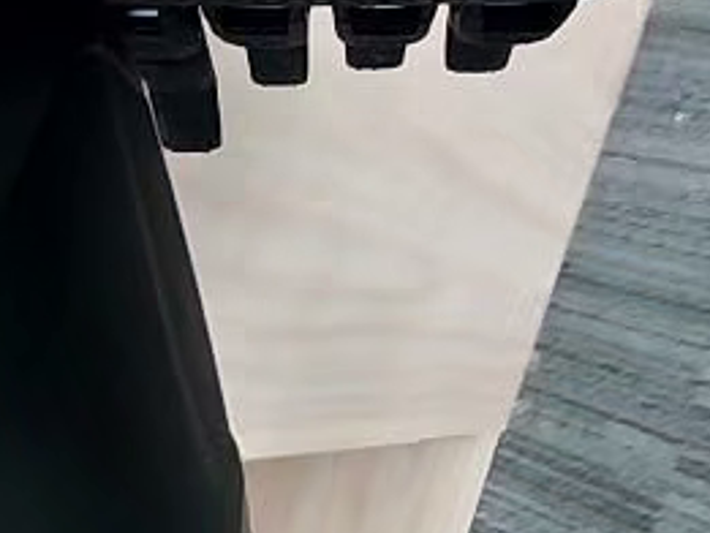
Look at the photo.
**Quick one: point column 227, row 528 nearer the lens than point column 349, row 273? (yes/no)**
Yes

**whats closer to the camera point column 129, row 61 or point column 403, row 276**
point column 129, row 61

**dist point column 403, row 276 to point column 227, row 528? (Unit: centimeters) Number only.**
33.6

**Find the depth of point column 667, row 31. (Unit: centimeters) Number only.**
59.6

